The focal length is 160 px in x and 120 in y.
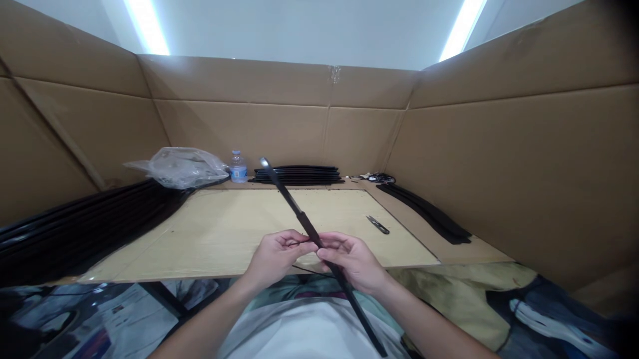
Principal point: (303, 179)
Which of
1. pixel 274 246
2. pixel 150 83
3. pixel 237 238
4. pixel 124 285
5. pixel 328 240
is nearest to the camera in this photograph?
pixel 274 246

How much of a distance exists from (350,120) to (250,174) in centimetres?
61.2

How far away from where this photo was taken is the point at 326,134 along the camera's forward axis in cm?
75.5

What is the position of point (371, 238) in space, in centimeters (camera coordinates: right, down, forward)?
(18.2, 21.0, 42.0)

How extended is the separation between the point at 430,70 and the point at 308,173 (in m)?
0.730

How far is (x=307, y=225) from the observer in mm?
256

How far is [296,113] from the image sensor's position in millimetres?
690

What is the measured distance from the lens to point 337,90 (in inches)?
25.72

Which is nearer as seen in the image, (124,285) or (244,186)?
(244,186)

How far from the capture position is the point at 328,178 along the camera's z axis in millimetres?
786

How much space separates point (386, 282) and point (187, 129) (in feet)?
3.106

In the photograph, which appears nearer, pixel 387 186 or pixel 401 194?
pixel 401 194

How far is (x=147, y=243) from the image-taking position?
38.2 centimetres

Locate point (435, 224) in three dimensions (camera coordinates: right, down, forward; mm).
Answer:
(403, 185, 480)

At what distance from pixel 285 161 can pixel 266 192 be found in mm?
256

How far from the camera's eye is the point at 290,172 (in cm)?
76.3

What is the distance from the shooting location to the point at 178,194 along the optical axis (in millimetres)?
602

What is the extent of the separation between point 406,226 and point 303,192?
1.278ft

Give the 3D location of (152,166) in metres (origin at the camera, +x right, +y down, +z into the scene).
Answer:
(-0.473, -0.052, 0.494)

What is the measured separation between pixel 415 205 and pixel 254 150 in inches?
29.89

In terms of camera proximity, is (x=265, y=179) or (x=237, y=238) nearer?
(x=237, y=238)

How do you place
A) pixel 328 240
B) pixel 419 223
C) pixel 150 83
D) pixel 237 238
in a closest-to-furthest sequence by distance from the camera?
1. pixel 328 240
2. pixel 237 238
3. pixel 419 223
4. pixel 150 83

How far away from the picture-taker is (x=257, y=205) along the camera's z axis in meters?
0.567
